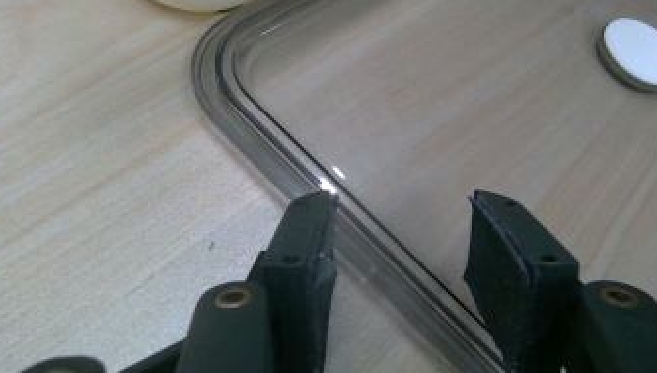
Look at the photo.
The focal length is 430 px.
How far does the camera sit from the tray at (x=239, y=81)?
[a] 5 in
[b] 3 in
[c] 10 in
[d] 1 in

[a]

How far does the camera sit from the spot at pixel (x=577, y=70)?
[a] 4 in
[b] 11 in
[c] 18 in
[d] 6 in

[d]

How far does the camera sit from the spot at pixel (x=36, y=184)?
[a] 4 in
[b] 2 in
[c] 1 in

[a]

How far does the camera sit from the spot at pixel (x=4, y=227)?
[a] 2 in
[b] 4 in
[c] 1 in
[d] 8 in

[b]

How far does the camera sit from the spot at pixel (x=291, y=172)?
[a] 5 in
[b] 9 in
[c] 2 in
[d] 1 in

[a]

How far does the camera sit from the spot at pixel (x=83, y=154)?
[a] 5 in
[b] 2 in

[a]

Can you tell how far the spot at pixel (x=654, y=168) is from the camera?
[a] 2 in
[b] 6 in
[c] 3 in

[b]

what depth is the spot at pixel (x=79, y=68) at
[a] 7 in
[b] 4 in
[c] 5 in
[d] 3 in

[c]

